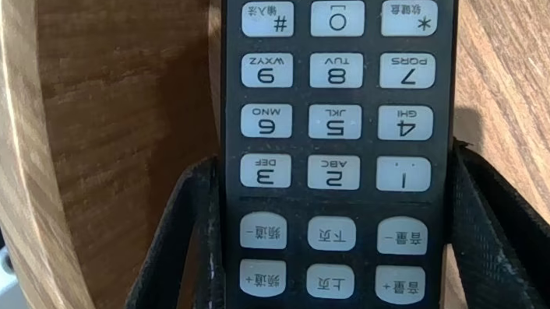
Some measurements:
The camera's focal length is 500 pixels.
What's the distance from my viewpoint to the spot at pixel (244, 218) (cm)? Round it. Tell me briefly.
The depth of the spot at pixel (244, 218) is 10 centimeters.
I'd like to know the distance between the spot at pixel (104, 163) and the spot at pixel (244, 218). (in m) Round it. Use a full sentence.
The actual distance between the spot at pixel (104, 163) and the spot at pixel (244, 218) is close to 0.04 meters.
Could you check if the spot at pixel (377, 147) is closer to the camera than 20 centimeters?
Yep
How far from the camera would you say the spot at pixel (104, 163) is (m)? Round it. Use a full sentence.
Along the camera's viewing axis, the spot at pixel (104, 163) is 0.12 meters out.
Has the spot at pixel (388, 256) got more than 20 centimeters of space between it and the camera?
Nope
